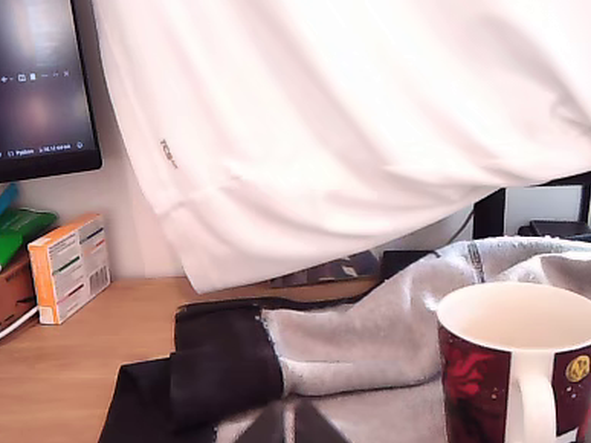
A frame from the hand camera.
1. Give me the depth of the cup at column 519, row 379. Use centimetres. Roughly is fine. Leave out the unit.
33
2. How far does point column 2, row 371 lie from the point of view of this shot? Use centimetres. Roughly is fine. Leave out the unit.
52
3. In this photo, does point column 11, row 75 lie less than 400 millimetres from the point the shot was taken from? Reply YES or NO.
NO
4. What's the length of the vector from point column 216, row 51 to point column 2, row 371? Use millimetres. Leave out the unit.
294
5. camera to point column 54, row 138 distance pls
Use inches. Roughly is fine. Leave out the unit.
23
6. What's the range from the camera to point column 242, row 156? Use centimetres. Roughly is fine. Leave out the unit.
52
